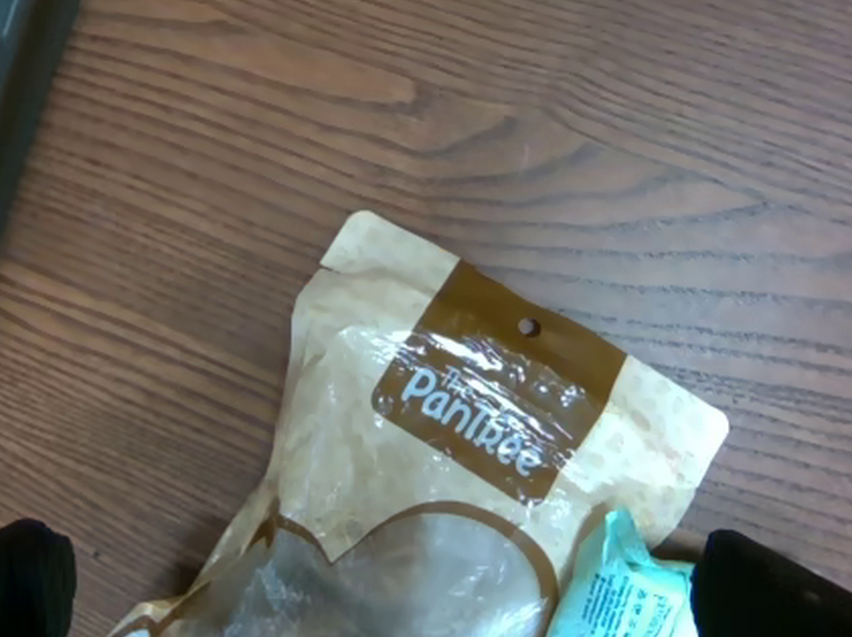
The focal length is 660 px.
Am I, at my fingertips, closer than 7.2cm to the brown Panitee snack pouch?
no
